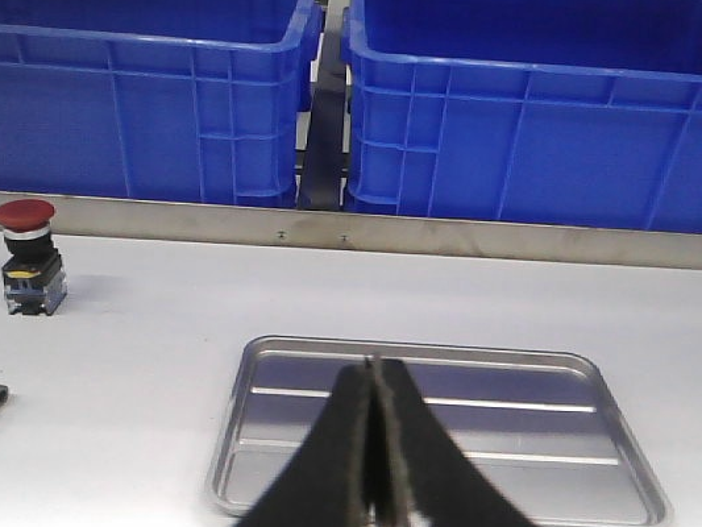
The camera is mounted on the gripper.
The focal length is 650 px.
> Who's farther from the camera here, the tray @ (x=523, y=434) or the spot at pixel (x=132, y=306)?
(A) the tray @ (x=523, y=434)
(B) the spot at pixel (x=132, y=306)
B
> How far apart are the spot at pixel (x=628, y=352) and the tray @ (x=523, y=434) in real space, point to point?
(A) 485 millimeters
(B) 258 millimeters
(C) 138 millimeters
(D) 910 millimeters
C
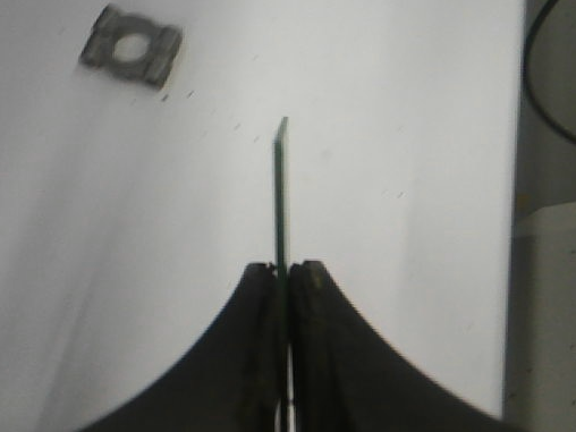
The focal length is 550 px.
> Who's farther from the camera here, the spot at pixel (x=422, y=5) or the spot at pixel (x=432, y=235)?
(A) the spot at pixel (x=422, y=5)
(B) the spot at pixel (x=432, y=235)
A
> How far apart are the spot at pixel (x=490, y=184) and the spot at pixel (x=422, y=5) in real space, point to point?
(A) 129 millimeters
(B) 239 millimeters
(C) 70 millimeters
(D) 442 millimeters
A
